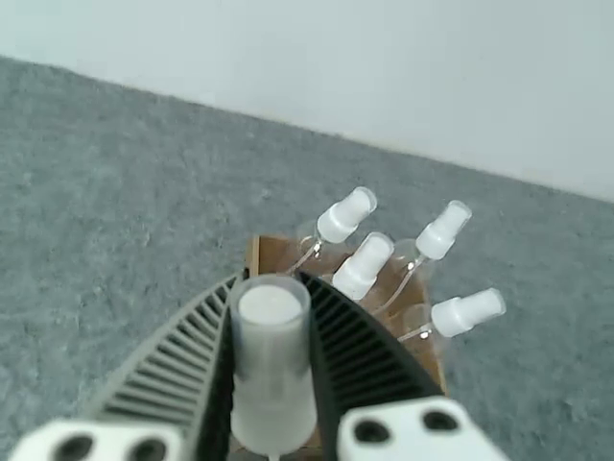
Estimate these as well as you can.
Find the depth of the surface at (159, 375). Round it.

9 cm.

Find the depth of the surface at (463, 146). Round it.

63 cm.

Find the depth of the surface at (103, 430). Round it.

7 cm.

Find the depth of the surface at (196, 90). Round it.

54 cm.

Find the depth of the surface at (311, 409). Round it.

13 cm.

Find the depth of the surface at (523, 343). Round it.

49 cm.

